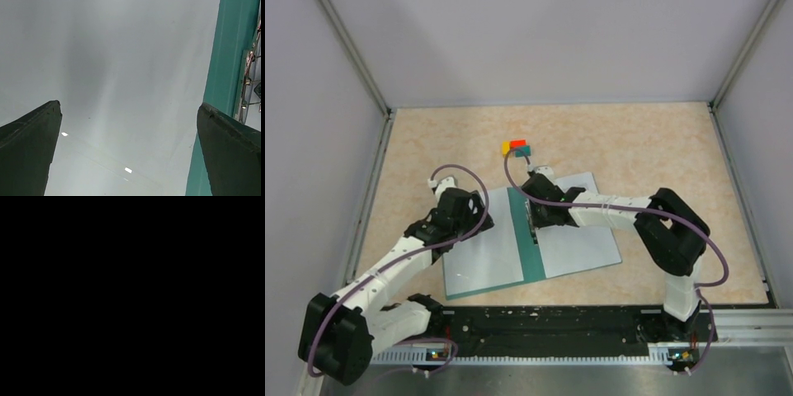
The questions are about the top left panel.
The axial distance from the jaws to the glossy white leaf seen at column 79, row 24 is 7.9 centimetres.
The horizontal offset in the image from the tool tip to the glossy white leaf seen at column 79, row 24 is 3.7 centimetres to the left.
